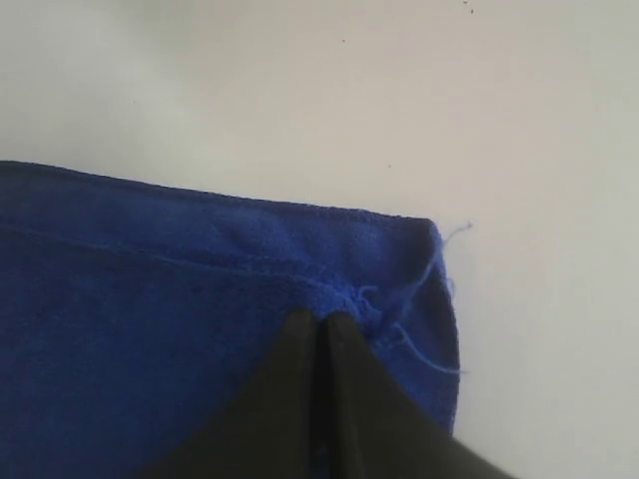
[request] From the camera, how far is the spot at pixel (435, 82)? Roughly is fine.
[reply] 23 cm
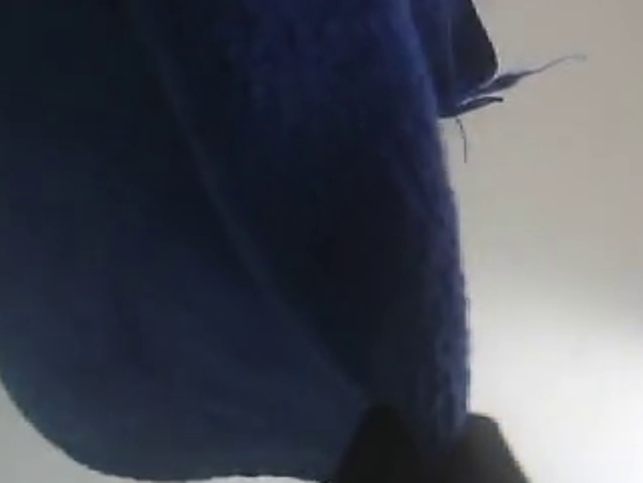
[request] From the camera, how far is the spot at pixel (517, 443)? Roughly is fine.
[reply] 40 cm
